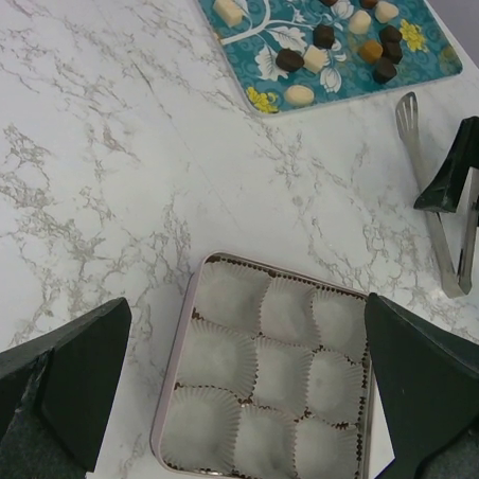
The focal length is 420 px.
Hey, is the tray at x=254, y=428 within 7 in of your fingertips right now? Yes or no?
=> No.
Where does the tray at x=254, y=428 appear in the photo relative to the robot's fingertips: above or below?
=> Below.
